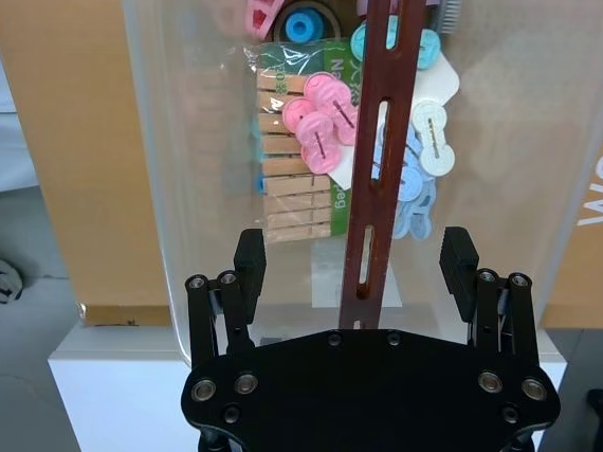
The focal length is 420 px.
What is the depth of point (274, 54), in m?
0.27
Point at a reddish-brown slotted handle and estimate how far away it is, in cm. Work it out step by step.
Location: (388, 73)
Endpoints: (358, 132), (405, 138)
Apparent size = sqrt((405 - 358)^2 + (138 - 132)^2) = 47 px
Real size ≈ 1.7 cm
Distance = focal length * real size / apparent size = 420 * 1.7 / 47 = 15.2 cm
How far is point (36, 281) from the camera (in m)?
1.01
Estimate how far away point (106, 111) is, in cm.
32.8
